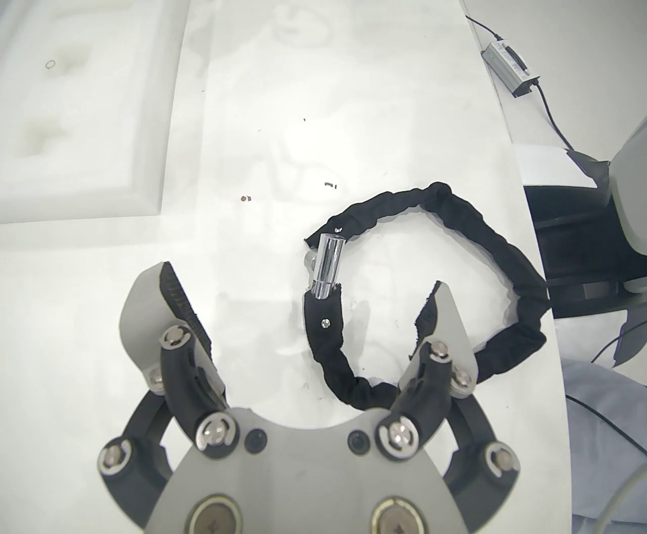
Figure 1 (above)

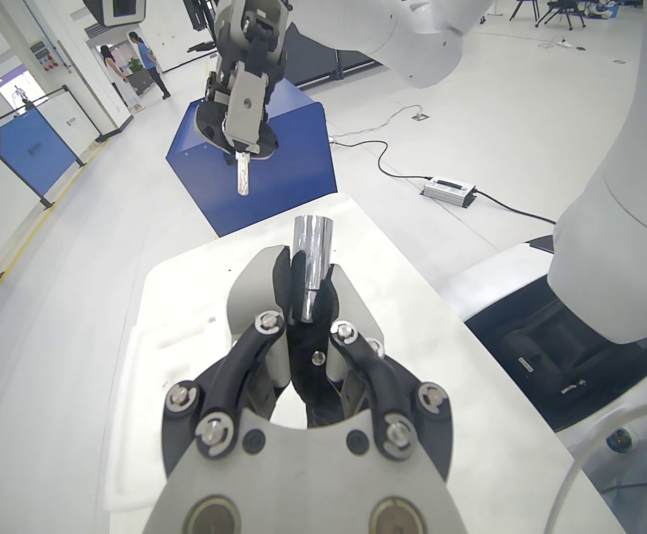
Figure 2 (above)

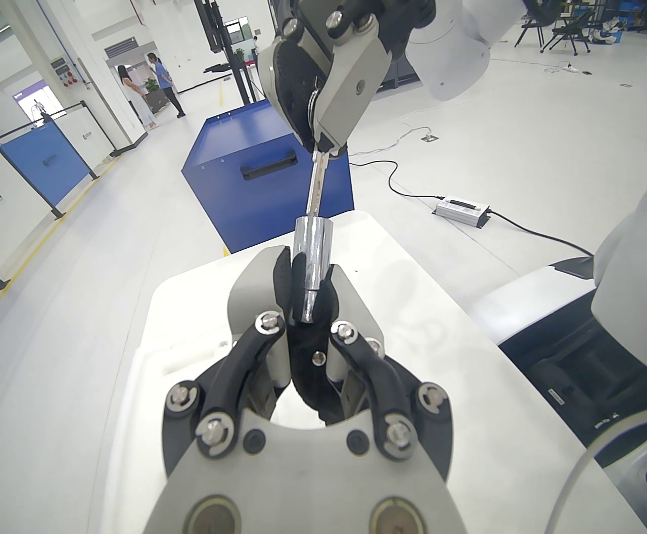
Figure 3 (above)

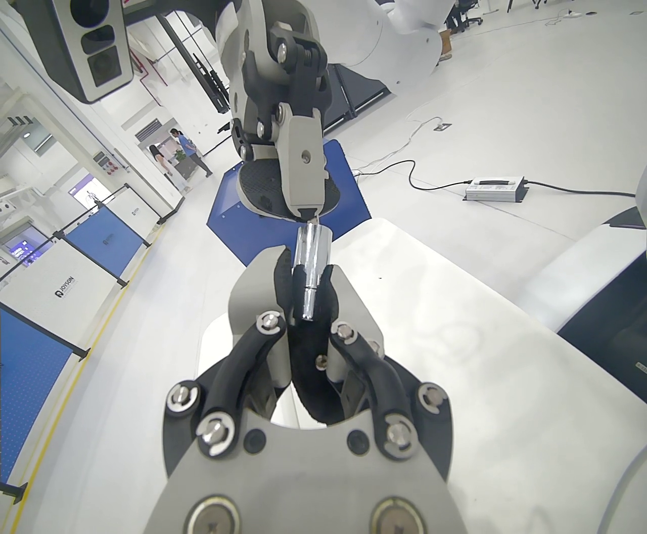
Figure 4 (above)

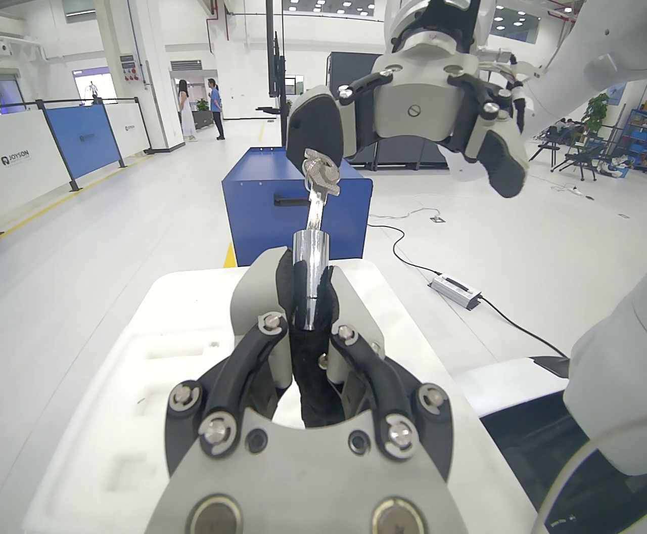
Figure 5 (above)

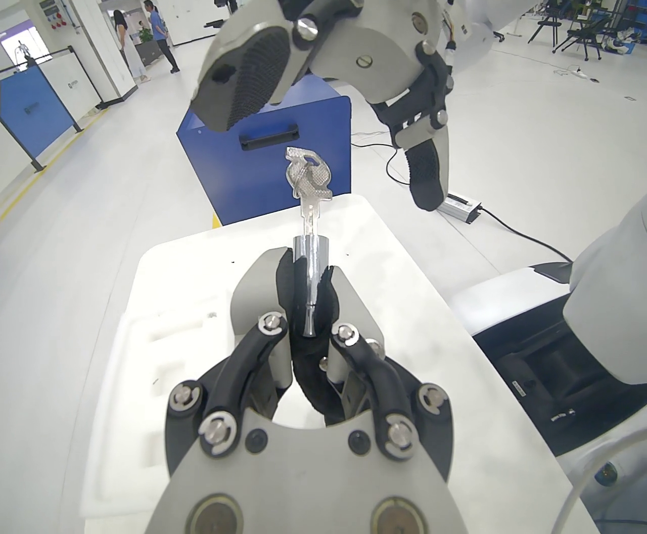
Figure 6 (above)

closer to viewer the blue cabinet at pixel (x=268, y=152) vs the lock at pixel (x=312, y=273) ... the lock
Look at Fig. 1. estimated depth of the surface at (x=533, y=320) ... 0.19 meters
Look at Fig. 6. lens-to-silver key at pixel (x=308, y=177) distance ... 0.14 meters
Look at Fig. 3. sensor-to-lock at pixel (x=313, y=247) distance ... 0.12 meters
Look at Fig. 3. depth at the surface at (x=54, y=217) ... 3.15 meters
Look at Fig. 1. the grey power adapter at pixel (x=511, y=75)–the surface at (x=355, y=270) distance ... 1.47 meters
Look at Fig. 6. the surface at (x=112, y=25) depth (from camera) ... 4.18 meters
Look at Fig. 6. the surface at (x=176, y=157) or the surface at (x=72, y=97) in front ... the surface at (x=176, y=157)
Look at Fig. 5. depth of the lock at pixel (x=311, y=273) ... 0.11 meters
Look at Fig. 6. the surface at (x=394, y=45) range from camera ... 0.11 meters
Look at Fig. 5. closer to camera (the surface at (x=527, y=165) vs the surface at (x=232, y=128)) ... the surface at (x=527, y=165)
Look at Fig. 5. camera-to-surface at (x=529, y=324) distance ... 1.30 meters
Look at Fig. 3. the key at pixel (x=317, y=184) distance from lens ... 0.12 meters
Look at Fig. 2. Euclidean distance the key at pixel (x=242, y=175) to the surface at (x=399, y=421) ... 0.17 meters
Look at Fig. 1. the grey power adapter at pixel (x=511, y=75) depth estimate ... 1.00 meters
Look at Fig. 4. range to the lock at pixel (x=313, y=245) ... 0.12 meters
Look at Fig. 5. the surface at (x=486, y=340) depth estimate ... 1.21 meters
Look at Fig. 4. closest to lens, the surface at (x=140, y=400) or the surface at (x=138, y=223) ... the surface at (x=140, y=400)
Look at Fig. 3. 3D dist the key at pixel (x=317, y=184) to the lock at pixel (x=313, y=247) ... 0.03 meters
